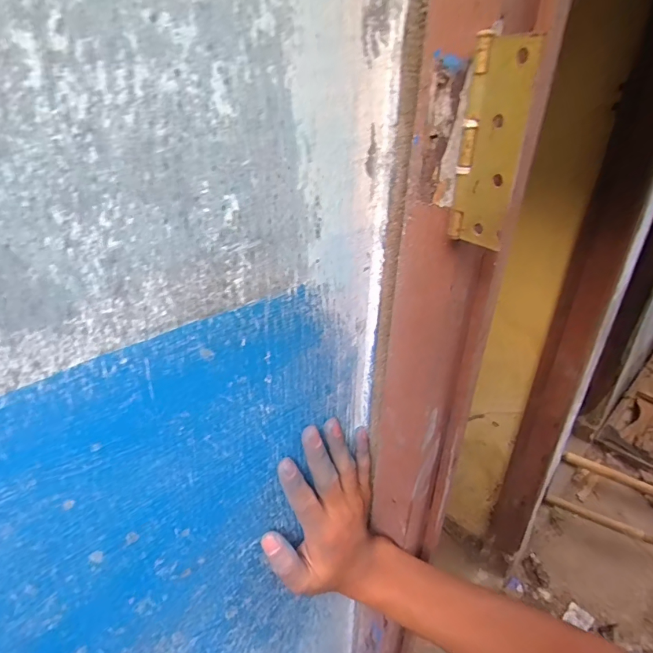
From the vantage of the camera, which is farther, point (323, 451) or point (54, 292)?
point (323, 451)

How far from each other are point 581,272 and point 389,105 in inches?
38.80

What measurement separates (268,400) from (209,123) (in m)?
0.166

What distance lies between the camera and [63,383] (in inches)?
7.05

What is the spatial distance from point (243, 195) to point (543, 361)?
124.5 cm

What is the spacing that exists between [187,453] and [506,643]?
1.044 ft

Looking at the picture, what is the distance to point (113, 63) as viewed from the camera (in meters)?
0.151

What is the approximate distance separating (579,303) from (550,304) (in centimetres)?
12.5

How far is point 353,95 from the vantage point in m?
0.235

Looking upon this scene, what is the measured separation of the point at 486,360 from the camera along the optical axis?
1.455 meters

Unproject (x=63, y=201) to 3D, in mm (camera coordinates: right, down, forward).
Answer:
(-96, -46, 156)

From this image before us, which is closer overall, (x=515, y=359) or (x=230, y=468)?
(x=230, y=468)

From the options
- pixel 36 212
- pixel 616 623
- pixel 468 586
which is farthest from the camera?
pixel 616 623

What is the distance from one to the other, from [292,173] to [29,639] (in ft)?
0.890

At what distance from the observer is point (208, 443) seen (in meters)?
0.252

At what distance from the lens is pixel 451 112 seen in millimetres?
231

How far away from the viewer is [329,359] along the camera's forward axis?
0.310 m

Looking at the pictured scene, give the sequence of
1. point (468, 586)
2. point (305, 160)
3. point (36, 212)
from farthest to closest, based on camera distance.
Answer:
1. point (468, 586)
2. point (305, 160)
3. point (36, 212)

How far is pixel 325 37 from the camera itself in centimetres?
20.8

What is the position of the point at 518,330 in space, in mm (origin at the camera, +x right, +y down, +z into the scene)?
(612, 14, 1355)

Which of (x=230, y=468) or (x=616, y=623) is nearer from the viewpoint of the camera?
(x=230, y=468)

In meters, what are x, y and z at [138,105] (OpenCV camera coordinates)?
(-0.072, -0.084, 0.162)

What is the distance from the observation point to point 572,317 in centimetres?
112.5
